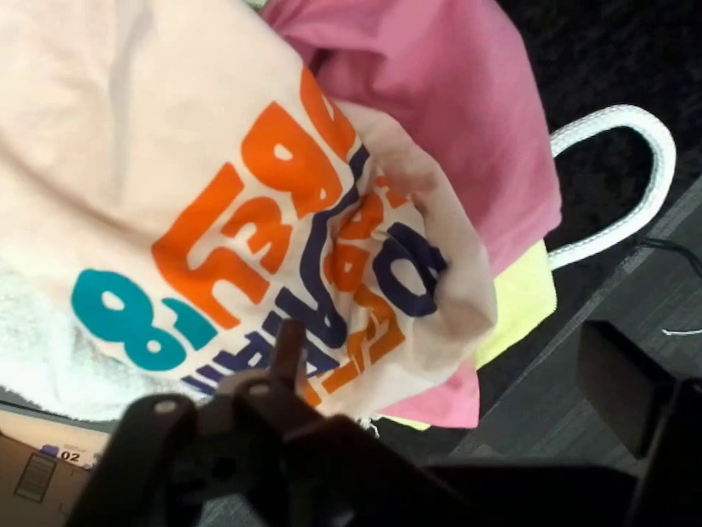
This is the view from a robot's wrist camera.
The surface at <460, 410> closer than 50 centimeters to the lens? Yes
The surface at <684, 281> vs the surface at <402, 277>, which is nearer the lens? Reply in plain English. The nearer one is the surface at <402, 277>.
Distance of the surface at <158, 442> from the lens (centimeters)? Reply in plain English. I'd say 9.6 centimeters.
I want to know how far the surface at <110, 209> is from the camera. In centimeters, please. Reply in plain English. About 21.6 centimeters from the camera.
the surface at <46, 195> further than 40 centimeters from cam No
